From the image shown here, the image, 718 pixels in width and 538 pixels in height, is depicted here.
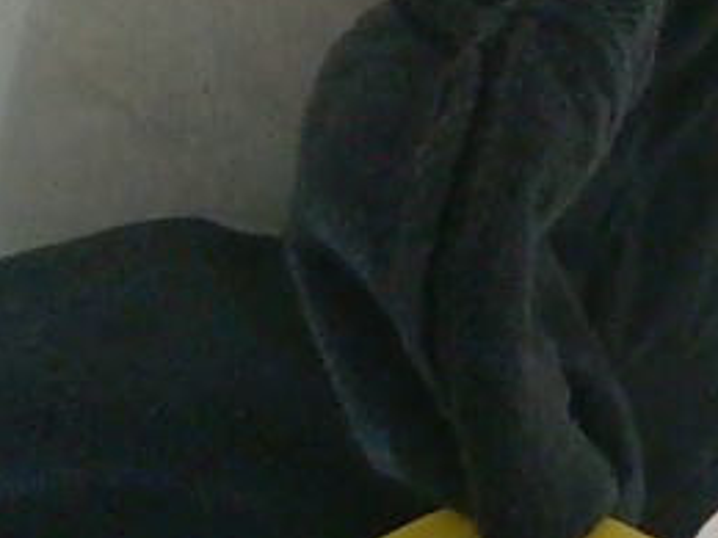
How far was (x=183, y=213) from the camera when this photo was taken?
0.282 metres

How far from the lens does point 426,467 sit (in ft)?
0.313

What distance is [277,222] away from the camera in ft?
0.969

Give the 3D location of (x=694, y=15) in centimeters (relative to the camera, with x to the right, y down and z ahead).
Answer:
(10.8, -8.2, 33.6)

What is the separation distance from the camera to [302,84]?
29.0cm

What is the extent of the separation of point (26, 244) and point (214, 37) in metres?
0.067

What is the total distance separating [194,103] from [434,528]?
8.06 inches

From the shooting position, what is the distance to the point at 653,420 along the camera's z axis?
0.372 meters

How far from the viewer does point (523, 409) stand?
8.2 centimetres

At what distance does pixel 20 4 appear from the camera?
25.2 cm

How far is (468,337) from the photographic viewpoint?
8.5 cm

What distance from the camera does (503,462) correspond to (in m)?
0.081

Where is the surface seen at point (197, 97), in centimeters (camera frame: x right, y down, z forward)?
(-4.0, -4.3, 27.7)

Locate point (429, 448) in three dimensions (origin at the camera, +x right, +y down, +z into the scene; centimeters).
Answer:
(0.6, 1.5, 9.5)
